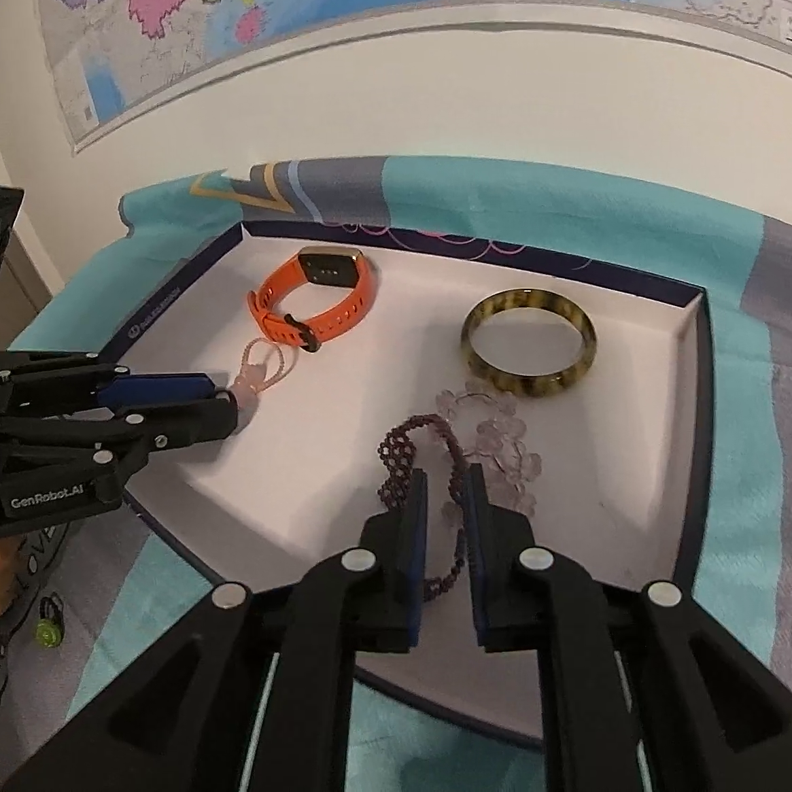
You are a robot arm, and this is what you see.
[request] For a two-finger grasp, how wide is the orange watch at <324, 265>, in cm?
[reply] approximately 6.6 centimeters
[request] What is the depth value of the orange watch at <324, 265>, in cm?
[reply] approximately 22.5 centimeters
